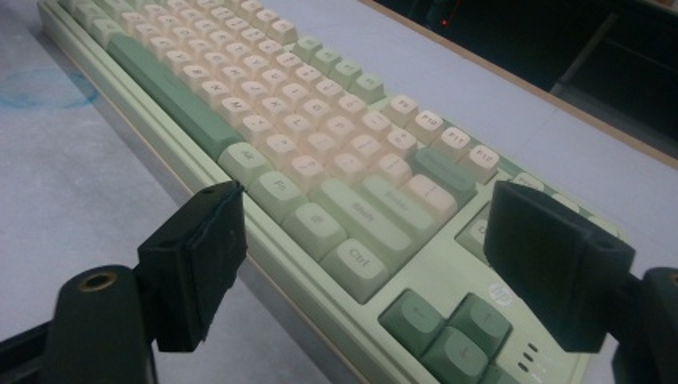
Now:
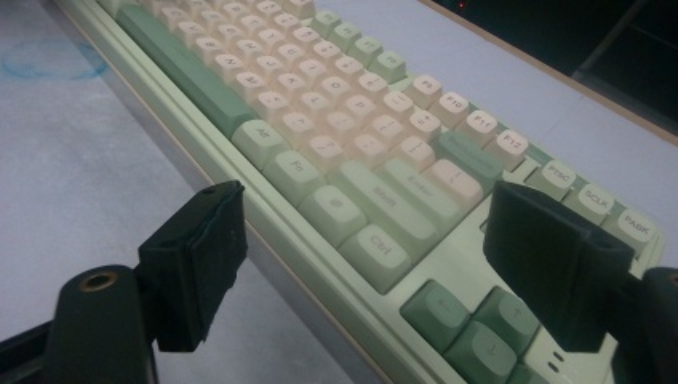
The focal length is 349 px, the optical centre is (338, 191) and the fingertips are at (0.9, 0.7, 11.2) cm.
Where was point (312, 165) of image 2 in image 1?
[294, 184]
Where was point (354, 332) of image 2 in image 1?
[336, 340]
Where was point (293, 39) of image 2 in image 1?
[276, 64]
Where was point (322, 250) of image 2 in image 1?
[304, 264]
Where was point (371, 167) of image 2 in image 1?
[350, 184]
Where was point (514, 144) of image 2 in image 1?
[486, 159]
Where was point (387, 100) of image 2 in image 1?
[366, 120]
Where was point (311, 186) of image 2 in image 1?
[293, 204]
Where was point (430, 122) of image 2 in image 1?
[407, 139]
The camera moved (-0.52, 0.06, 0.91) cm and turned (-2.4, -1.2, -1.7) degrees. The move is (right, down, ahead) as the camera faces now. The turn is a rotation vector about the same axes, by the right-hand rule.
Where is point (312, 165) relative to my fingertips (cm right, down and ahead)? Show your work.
In image 1: (294, 184)
Lens distortion: small
Without the rotation = (294, 184) rotated by (2.4, 1.2, 1.7) degrees = (302, 168)
Disparity in x = 302 - 312 = -10 px
Pixels from centre = 302 - 338 = -36 px
Depth = (focal length * move right - pixels from centre * move ahead) / disparity = (349 * (-0.52) - (-36) * 0.91) / (-10) = (-181.48 - (-32.76)) / (-10) = -148.72 / (-10) = 14.9 cm
Right of the camera = (x - centre x) * depth / focal length = (312 - 338) * 14.9 / 349 = -1.1 cm
Down from the camera = (y - centre y) * depth / focal length = (165 - 191) * 14.9 / 349 = -1.1 cm
Offset = (right, down, depth) - fingertips = (-1.1, -1.1, 14.9) - (0.9, 0.7, 11.2) = (-2.0, -1.8, 3.7) cm
If I closed now, would that point be between the fingertips? no
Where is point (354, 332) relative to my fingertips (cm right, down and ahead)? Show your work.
In image 1: (336, 340)
Lens distortion: small
Without the rotation = (336, 340) rotated by (2.4, 1.2, 1.7) degrees = (339, 323)
Disparity in x = 339 - 354 = -15 px
Pixels from centre = 339 - 338 = 1 px
Depth = (focal length * move right - pixels from centre * move ahead) / disparity = (349 * (-0.52) - 1 * 0.91) / (-15) = (-181.48 - 0.91) / (-15) = -182.39 / (-15) = 12.2 cm
Right of the camera = (x - centre x) * depth / focal length = (354 - 338) * 12.2 / 349 = 0.6 cm
Down from the camera = (y - centre y) * depth / focal length = (332 - 191) * 12.2 / 349 = 4.9 cm
Offset = (right, down, depth) - fingertips = (0.6, 4.9, 12.2) - (0.9, 0.7, 11.2) = (-0.3, 4.2, 1.0) cm
If I closed now, would that point be between the fingertips? no
